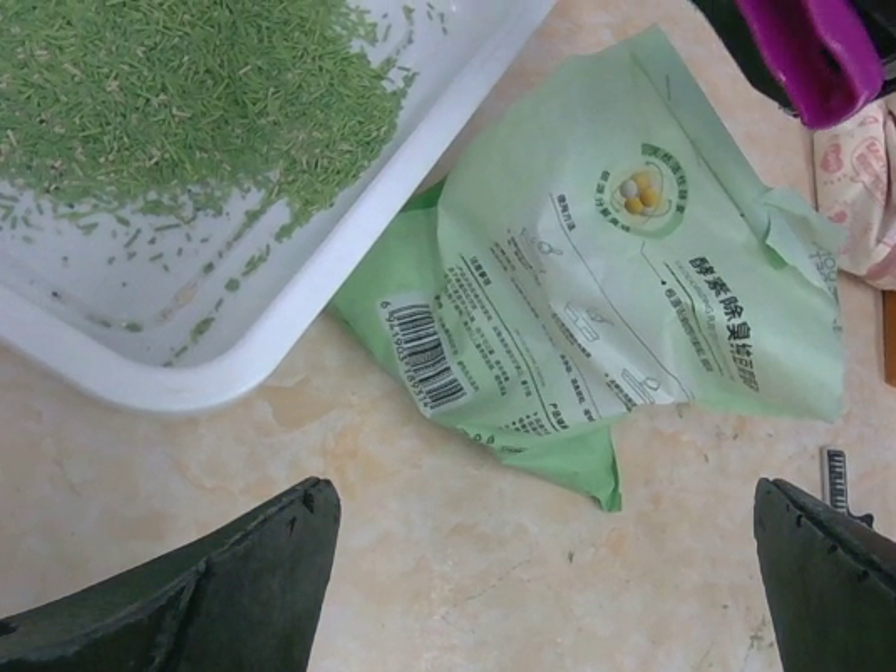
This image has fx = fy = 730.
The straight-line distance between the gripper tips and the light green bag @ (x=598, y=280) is 22.3cm.
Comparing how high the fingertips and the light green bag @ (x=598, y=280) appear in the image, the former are lower.
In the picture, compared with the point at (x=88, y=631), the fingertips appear higher.
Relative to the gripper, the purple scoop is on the right.
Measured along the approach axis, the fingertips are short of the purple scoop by 13.3cm.
